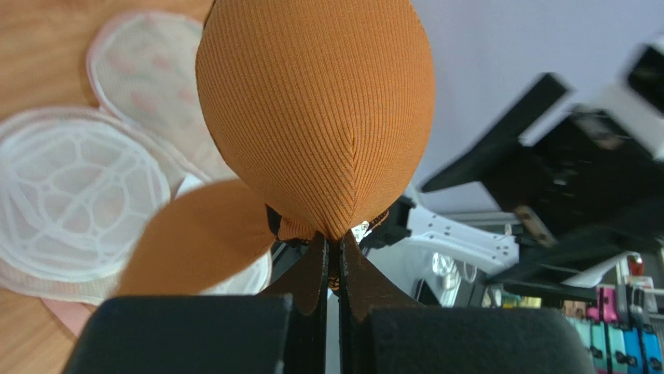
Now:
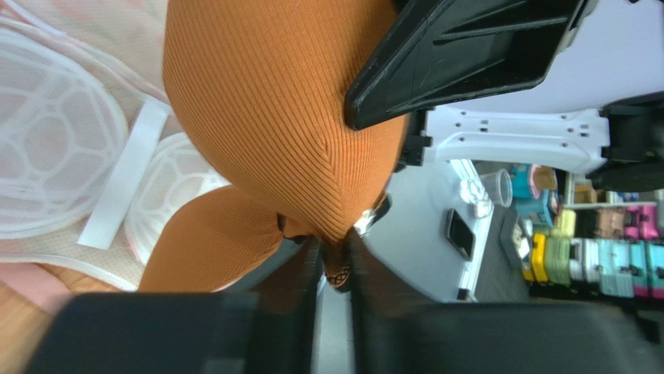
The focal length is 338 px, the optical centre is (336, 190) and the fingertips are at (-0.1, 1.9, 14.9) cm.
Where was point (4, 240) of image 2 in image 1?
[64, 282]
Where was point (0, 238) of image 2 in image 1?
[62, 281]
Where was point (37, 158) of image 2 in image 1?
[100, 217]
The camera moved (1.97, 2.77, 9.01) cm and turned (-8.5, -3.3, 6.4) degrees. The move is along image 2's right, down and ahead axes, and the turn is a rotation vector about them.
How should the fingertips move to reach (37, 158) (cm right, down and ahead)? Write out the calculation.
In image 1: (100, 217)
Lens distortion: small
Without the rotation = (100, 217) rotated by (8.5, 3.3, -6.4) degrees = (131, 191)
Parallax in x = 131 - 37 = 94 px
Pixels from centre = 131 - 336 = -205 px
Depth = (focal length * move right - pixels from centre * move ahead) / parallax = (338 * 1.97 - (-205) * 9.01) / 94 = (665.86 - (-1847.05)) / 94 = 2512.91 / 94 = 26.7 cm
Right of the camera ≈ -24.0 cm
Down from the camera ≈ -2.6 cm
From the fingertips = (right, down, depth) - fingertips = (-24.0, -2.6, 26.7) - (-0.1, 1.9, 14.9) = (-23.9, -4.5, 11.8) cm
Is that point where the fingertips would close? no
